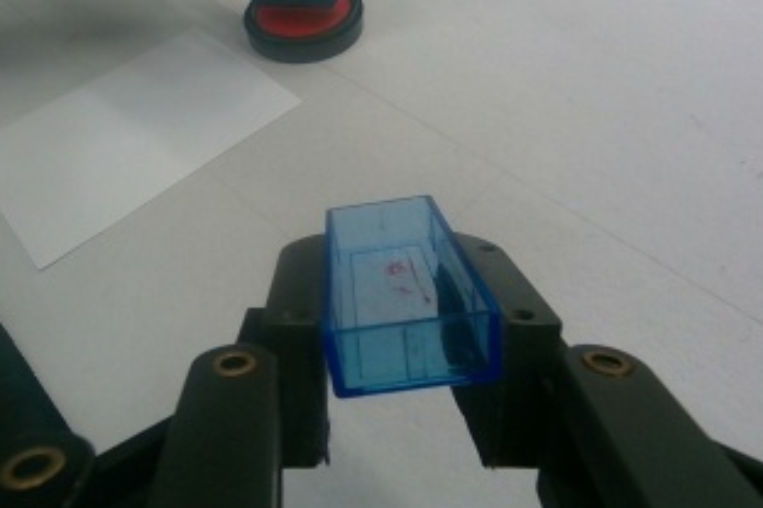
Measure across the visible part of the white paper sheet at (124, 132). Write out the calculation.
Real size ~ 14.7 cm
Opposite edges: (0, 211), (240, 59)
Size in pixels = sqrt((240 - 0)**2 + (211 - 59)**2) = 284 px
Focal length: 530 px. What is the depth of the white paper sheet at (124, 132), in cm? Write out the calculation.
Depth = focal length * real size / size in pixels = 530 * 14.7 / 284 = 27.4 cm
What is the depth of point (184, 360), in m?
0.199
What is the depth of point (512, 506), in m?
0.162
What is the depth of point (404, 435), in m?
0.177
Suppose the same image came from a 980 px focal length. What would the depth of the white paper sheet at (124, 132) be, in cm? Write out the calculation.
Depth = focal length * real size / size in pixels = 980 * 14.7 / 284 = 50.7 cm
